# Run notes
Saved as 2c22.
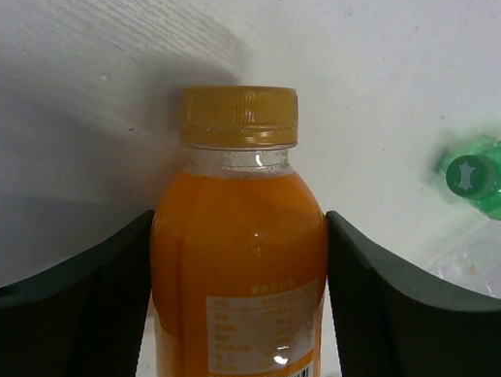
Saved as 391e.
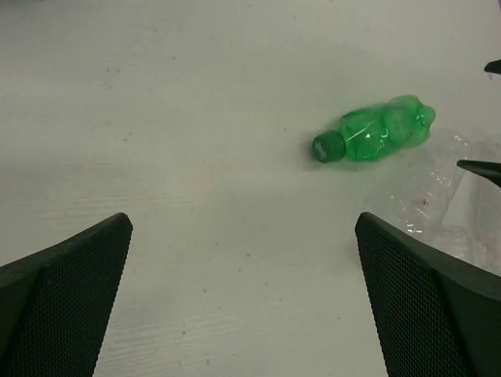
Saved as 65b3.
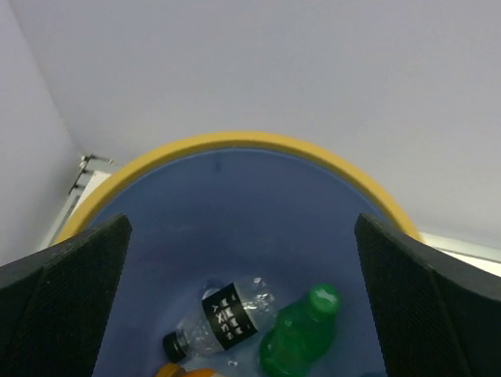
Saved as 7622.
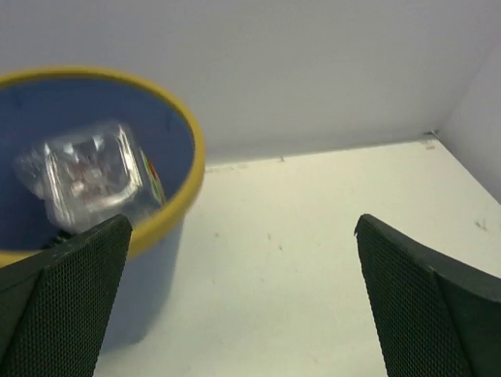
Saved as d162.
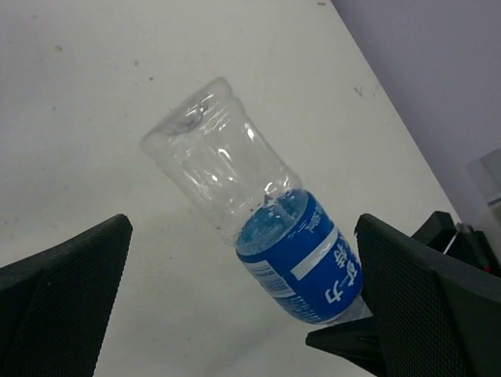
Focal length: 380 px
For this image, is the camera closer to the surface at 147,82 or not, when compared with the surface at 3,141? no
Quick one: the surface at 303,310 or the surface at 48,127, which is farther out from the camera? The farther one is the surface at 48,127.
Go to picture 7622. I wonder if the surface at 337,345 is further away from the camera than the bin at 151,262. yes
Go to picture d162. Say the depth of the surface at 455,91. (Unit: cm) Roughly 74.8 cm from the viewpoint.
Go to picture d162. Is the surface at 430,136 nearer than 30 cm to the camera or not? no
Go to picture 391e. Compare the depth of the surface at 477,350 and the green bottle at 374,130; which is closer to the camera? The surface at 477,350.
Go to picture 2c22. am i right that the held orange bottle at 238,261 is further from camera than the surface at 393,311 yes
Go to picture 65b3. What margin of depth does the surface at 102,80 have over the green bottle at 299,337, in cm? Close to 11.4 cm.
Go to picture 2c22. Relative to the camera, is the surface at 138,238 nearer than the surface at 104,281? no
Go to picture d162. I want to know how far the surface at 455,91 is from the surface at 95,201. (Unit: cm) The distance is about 71.1 cm.
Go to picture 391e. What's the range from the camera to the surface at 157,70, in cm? The camera is 32.3 cm from the surface at 157,70.
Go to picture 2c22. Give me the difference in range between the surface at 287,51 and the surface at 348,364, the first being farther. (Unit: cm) by 4.8 cm
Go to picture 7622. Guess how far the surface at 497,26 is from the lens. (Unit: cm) Estimated at 77.3 cm.
